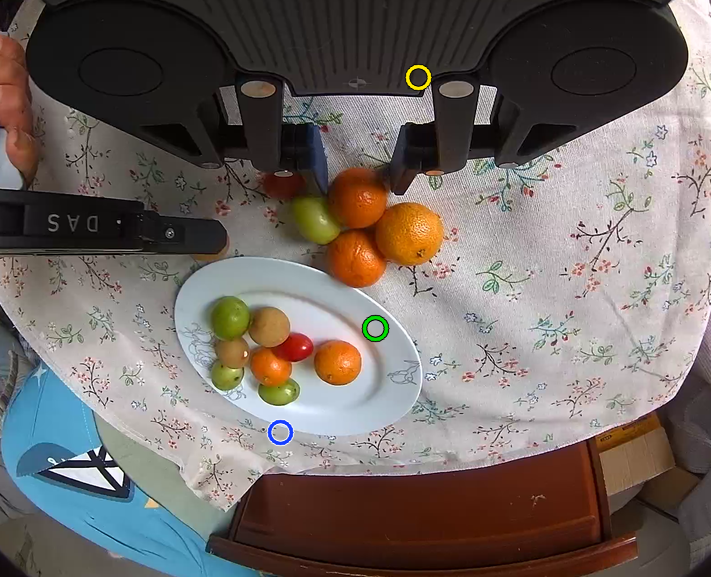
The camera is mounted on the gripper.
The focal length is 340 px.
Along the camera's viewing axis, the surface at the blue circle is 13.3 in out.
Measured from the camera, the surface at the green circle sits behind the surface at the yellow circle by 6.5 in.
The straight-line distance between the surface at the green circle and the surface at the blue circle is 7.9 in.
